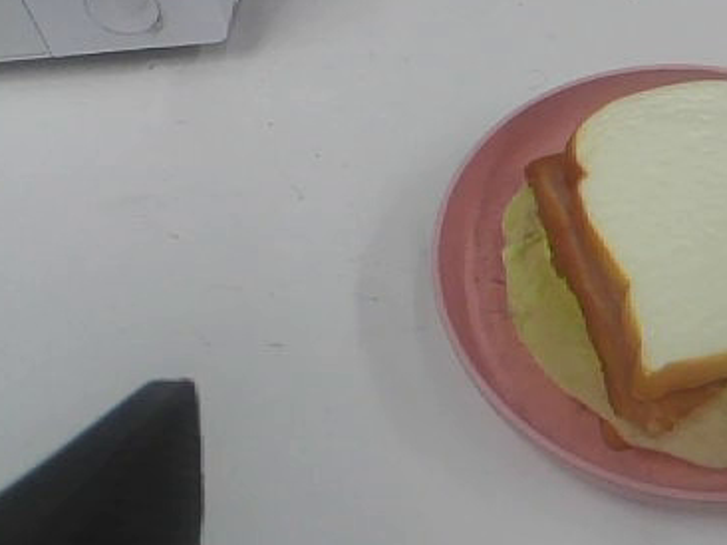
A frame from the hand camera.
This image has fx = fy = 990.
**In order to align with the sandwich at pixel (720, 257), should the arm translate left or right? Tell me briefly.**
Hmm, right.

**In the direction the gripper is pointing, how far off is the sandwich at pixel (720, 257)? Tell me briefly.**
It's 233 mm.

